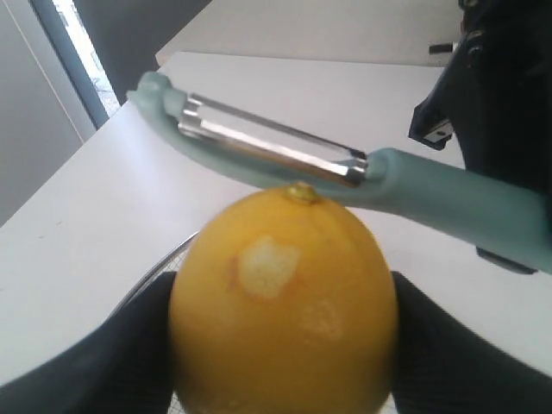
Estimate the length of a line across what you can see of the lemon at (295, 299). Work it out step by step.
Actual size ≈ 5.0 cm
Edges: (171, 299), (395, 299)
Size in pixels = 395 - 171 = 224 px
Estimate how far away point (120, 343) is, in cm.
8.0
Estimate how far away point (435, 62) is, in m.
0.660
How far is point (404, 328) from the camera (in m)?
0.094
